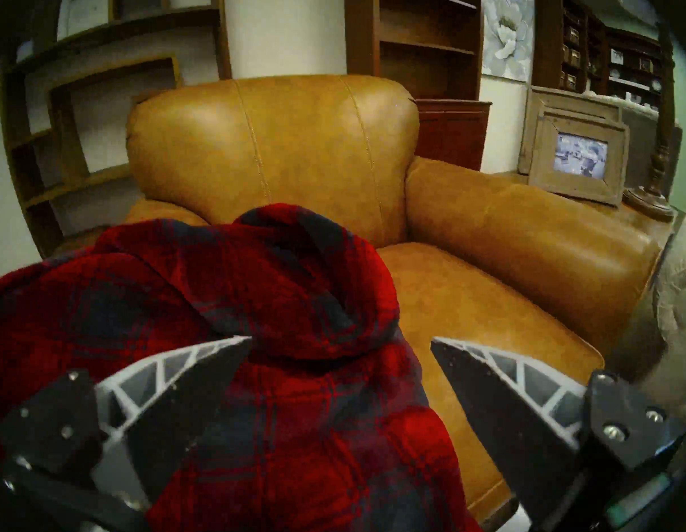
Which one is deeper in the image, point (425, 494) or point (112, 121)? Answer in a sentence.
=> Point (112, 121) is farther.
Point (381, 31) and point (279, 418): which of them is farther from the lens? Tell me briefly.
=> point (381, 31)
Which of point (497, 409) and point (475, 103) is the camera farther from? Answer in a sentence.
=> That would be point (475, 103).
